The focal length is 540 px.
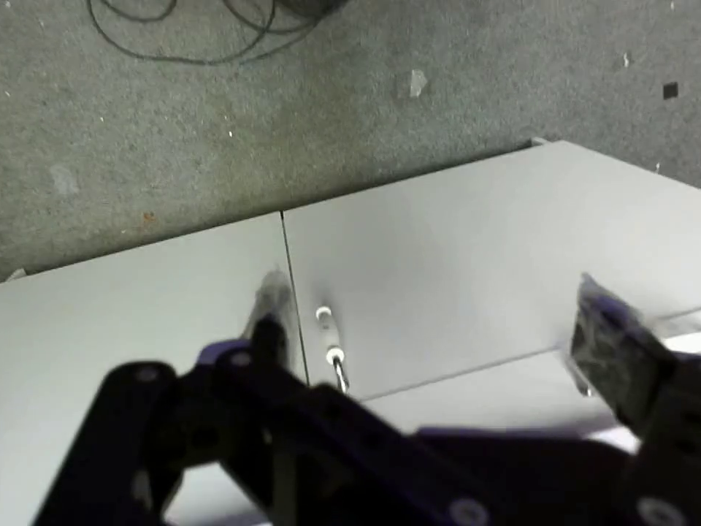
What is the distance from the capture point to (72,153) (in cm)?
108.8

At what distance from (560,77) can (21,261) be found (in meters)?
1.237

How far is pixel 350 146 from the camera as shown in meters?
1.158

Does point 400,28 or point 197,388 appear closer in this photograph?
point 197,388

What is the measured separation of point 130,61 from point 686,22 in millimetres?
1143

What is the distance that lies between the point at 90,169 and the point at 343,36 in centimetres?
59.3

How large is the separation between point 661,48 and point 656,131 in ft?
0.573

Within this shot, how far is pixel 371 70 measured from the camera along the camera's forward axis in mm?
1108

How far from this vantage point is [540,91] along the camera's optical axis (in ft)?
3.826

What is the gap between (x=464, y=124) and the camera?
3.847ft

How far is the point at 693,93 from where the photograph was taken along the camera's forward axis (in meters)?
1.214

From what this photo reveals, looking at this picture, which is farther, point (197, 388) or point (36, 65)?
point (36, 65)

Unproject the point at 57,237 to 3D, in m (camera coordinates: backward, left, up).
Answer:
(-1.147, 0.645, 0.056)

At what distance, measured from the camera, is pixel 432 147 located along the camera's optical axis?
1.183 meters

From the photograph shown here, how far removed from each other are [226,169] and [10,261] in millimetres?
525

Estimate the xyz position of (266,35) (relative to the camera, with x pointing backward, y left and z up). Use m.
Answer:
(-1.058, 0.167, 0.452)

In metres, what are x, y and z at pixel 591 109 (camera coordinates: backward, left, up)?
(-1.195, -0.522, 0.332)

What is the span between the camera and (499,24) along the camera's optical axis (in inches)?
43.54

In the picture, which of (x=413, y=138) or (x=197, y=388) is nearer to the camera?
(x=197, y=388)

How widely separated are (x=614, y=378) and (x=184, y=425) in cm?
10.6

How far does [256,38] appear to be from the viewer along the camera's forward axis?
1.058 meters
